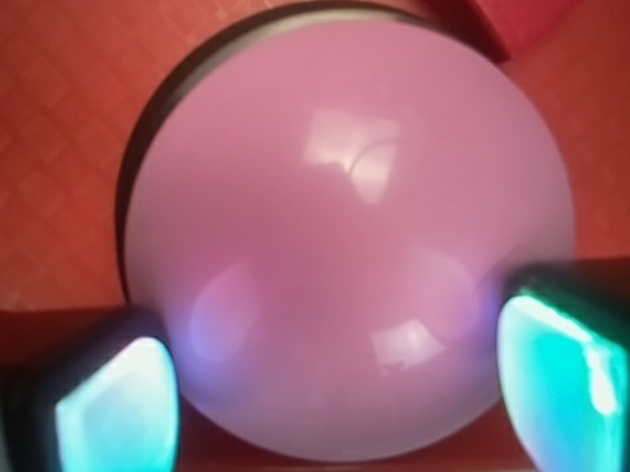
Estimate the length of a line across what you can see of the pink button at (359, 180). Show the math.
True size ≈ 6.8 cm
Edge pixels: (228, 430), (439, 31)
Size in pixels = √((439 - 228)² + (430 - 31)²) = 451 px
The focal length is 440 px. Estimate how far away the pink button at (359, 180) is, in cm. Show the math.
Depth = focal length · true size / size in pixels = 440 · 6.8 / 451 = 6.6 cm
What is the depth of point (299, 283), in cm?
6.1
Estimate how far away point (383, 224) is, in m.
0.061
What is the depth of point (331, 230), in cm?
6.1
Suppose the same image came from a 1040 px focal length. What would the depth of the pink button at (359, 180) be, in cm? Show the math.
Depth = focal length · true size / size in pixels = 1040 · 6.8 / 451 = 15.7 cm
